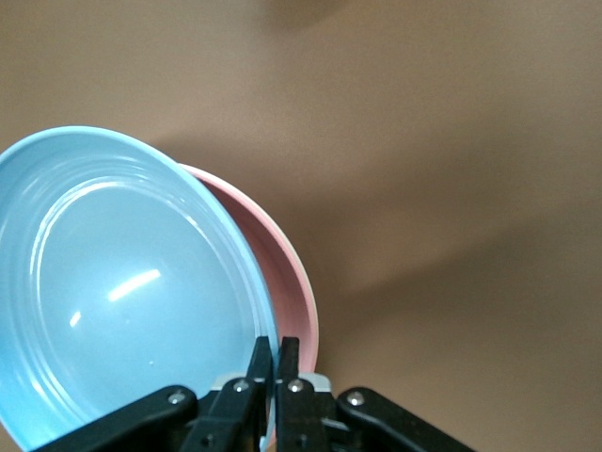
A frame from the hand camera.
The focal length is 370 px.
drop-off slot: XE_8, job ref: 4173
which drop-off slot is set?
XE_8
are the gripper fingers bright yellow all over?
No, they're mostly black.
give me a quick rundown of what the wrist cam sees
A black gripper comes in from the bottom edge, with its fingertips at the rim of a shiny light blue dish. A pink dish is partly hidden behind the blue one. The rest of the view is a plain tan-brown surface with soft shadows.
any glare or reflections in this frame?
Yes, there are bright light reflections on the glossy blue dish.
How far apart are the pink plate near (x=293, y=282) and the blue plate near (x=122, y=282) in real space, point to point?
About 8.6 cm
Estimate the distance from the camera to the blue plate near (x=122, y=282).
About 16.8 cm
